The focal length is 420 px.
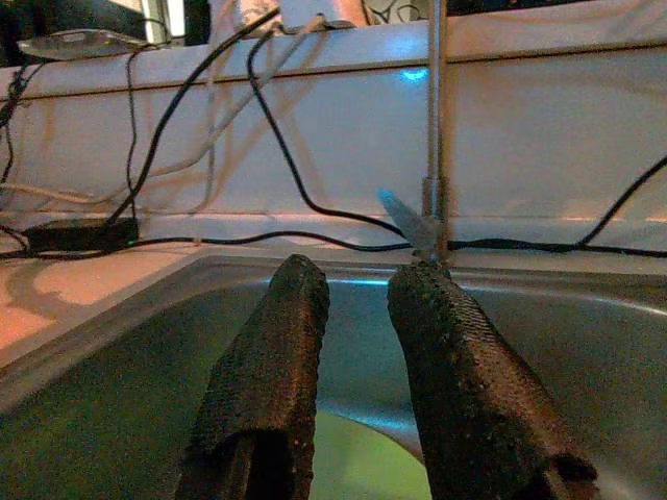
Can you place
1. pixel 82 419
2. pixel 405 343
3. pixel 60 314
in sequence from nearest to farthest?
pixel 405 343, pixel 82 419, pixel 60 314

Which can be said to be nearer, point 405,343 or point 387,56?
point 405,343

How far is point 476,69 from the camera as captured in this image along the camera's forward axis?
0.390m

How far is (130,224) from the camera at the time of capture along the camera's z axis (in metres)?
0.542

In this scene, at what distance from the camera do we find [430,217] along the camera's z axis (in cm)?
39.1

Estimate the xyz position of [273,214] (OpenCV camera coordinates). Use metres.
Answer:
(-0.075, -0.037, 0.507)

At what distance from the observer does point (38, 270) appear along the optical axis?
0.469 m

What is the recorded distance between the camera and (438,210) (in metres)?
0.398

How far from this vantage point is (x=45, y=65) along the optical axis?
516 millimetres

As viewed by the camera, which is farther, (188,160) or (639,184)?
(188,160)

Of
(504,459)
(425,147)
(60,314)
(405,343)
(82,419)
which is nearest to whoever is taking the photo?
(504,459)

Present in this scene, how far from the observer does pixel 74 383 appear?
0.284m

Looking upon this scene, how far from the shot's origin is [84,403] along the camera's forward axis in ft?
0.947

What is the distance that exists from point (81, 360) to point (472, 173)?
0.377 meters

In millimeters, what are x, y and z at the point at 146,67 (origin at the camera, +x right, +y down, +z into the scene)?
(-215, -202, 474)

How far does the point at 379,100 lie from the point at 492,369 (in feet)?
1.275

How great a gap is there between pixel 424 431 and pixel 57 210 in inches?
26.04

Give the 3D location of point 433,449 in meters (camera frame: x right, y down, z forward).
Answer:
(0.017, 0.035, 0.071)

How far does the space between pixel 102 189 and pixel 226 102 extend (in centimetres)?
22.5

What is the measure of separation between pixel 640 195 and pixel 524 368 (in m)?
0.415

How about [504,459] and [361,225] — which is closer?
[504,459]

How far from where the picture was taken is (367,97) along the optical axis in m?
0.419

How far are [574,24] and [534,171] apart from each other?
127mm
